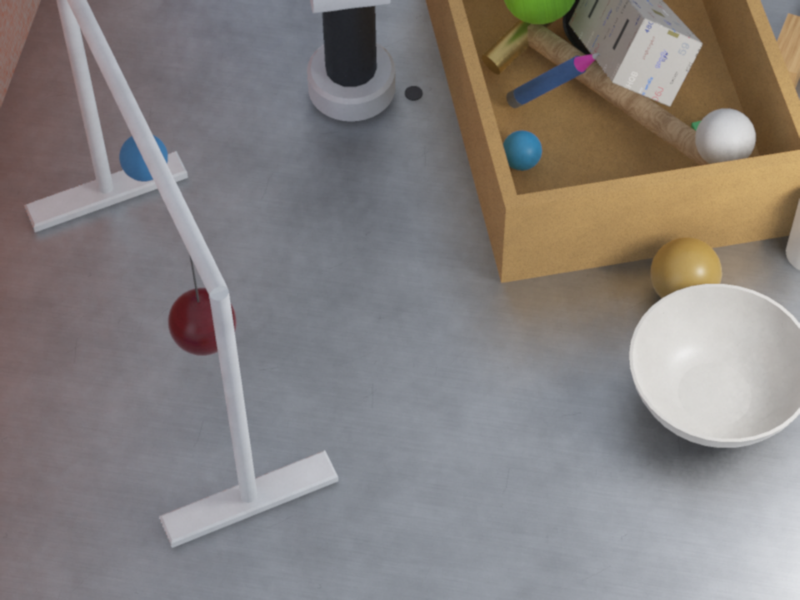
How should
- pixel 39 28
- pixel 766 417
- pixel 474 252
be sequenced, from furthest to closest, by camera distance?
pixel 39 28
pixel 474 252
pixel 766 417

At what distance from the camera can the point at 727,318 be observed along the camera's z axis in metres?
1.854

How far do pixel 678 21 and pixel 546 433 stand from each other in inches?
16.89

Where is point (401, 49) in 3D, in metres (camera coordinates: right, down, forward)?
(0.001, -0.261, 2.077)

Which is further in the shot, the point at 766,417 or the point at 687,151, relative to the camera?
the point at 687,151

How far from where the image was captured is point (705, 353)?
1.860 meters

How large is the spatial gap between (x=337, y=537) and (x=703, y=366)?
0.381 m

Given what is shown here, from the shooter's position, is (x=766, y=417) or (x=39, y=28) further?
(x=39, y=28)

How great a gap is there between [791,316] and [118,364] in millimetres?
624

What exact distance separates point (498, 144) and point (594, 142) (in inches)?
7.15

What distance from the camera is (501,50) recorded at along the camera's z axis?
2.032 metres

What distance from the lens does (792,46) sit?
2.016m

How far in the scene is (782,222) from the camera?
1920mm

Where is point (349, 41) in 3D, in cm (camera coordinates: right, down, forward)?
(-4.9, -25.3, 194.6)

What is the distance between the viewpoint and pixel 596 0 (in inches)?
78.58

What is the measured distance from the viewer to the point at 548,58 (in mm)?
2033

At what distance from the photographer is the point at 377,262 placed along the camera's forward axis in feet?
6.323
